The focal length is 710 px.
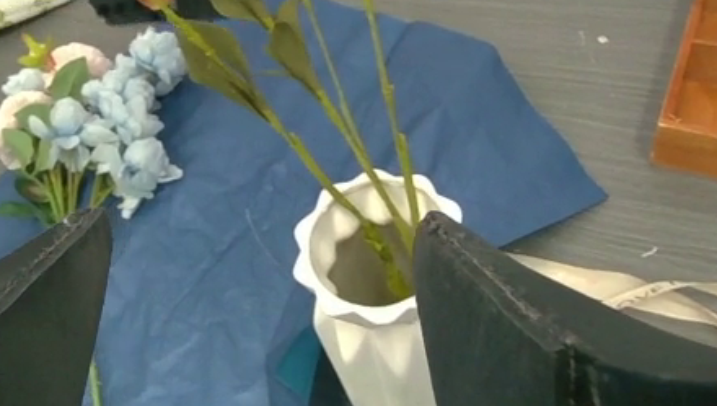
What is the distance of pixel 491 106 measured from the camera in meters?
0.56

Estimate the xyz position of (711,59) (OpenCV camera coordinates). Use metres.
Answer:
(0.268, -0.111, 0.567)

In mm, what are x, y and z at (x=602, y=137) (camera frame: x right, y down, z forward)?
(191, -53, 584)

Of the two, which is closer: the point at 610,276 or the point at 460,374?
the point at 460,374

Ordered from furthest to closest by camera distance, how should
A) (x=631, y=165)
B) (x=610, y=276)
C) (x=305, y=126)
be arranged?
(x=305, y=126)
(x=631, y=165)
(x=610, y=276)

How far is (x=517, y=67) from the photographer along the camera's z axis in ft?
2.09

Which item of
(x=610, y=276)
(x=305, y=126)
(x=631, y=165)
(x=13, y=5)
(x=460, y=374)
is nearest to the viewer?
(x=460, y=374)

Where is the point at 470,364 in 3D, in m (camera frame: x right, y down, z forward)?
(0.017, 0.025, 0.114)

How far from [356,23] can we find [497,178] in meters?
0.26

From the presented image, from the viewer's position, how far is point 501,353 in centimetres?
10.0

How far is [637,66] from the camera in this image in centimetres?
61.6

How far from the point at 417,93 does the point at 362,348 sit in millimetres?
304

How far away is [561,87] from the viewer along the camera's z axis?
61.8 centimetres

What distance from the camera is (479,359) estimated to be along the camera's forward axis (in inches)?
4.28

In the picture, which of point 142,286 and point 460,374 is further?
point 142,286

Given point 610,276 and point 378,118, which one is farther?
point 378,118

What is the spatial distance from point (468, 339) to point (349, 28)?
615 millimetres

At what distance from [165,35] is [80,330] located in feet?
1.91

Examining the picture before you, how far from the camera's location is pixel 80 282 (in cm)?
12.4

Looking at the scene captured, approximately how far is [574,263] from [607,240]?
0.099 ft

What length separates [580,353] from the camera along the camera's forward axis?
0.08 metres

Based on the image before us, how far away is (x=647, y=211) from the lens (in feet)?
1.79

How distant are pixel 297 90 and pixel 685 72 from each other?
32.1cm
